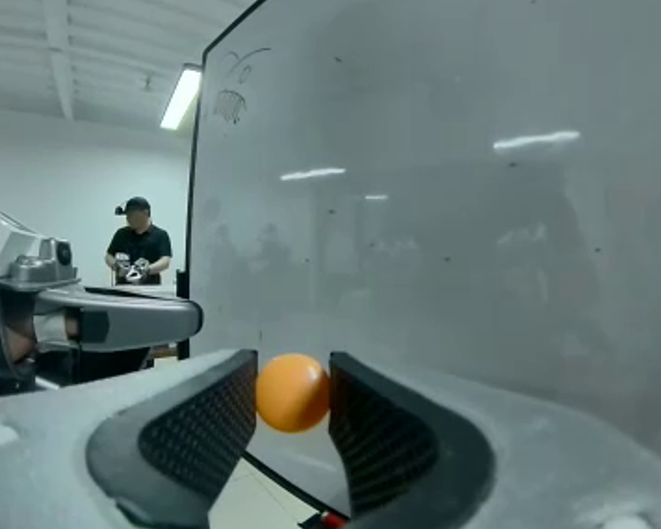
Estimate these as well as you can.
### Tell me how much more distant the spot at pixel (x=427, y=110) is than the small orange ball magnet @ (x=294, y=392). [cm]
14.5 cm

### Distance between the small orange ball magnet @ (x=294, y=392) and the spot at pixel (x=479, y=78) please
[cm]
29.5 cm

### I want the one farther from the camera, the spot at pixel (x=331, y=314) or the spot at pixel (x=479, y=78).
The spot at pixel (x=331, y=314)

